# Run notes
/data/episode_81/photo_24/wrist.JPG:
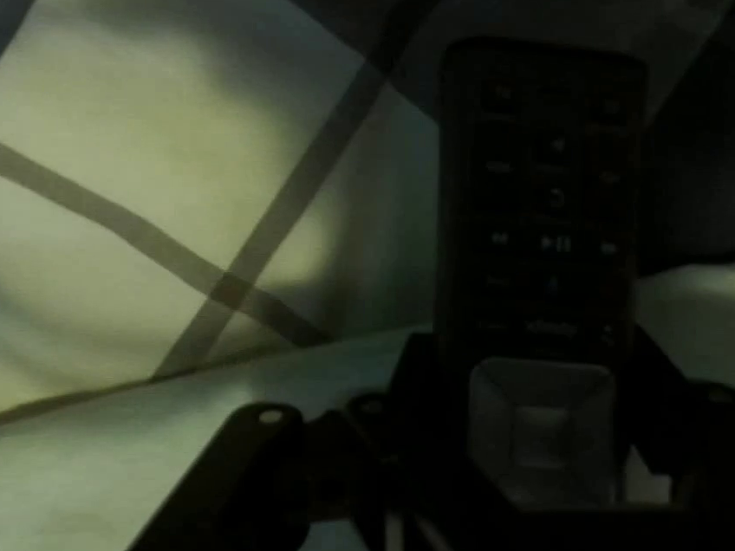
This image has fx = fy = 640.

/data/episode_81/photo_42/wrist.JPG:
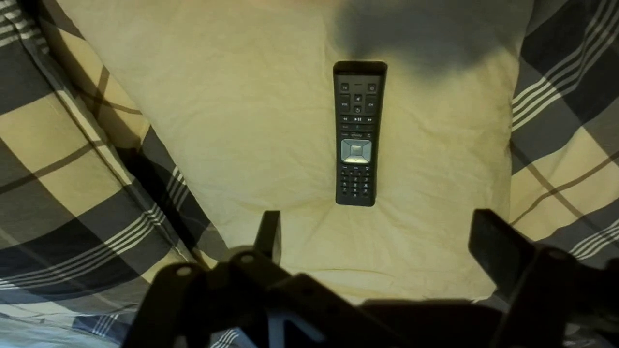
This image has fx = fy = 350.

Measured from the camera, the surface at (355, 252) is 51.3 cm away.
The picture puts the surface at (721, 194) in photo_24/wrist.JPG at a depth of 18.7 cm.
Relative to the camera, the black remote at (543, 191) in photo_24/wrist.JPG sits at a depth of 13.7 cm.
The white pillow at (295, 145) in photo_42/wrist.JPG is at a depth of 41.5 cm.
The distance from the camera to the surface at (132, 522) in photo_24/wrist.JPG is 17.6 cm.
